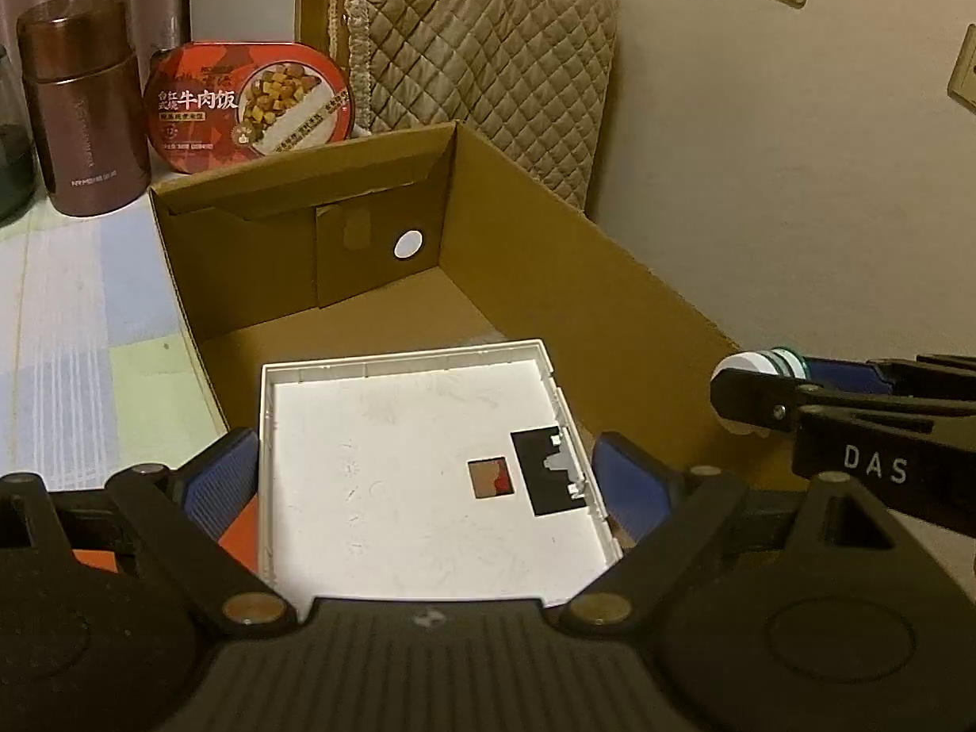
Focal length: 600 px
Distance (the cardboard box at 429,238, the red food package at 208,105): 0.258 meters
